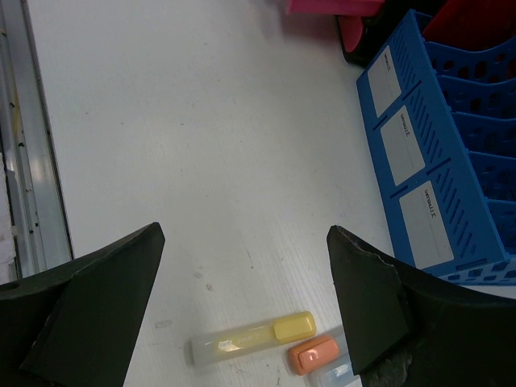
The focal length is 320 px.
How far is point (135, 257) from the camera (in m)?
0.117
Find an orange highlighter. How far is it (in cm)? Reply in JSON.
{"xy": [316, 352], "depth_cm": 28.8}
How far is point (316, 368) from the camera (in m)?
0.286
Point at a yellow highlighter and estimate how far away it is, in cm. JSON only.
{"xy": [228, 344], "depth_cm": 27.6}
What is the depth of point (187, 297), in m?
0.294
